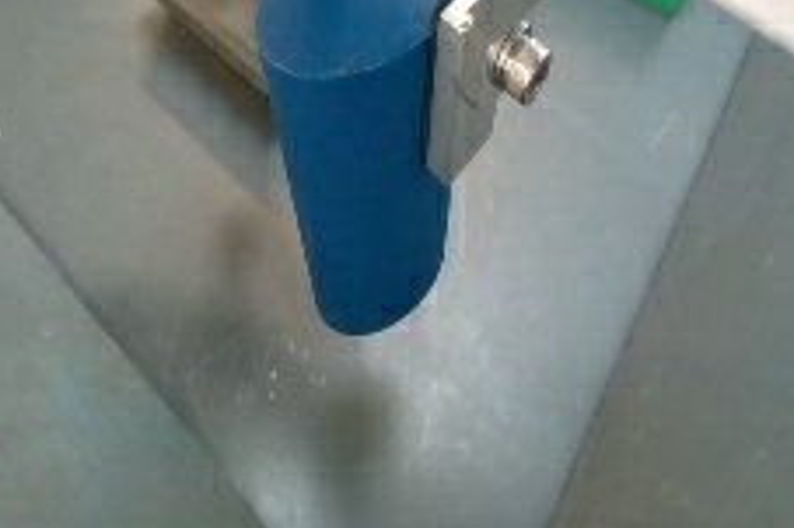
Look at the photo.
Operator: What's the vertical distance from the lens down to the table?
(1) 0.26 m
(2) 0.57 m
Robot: 1
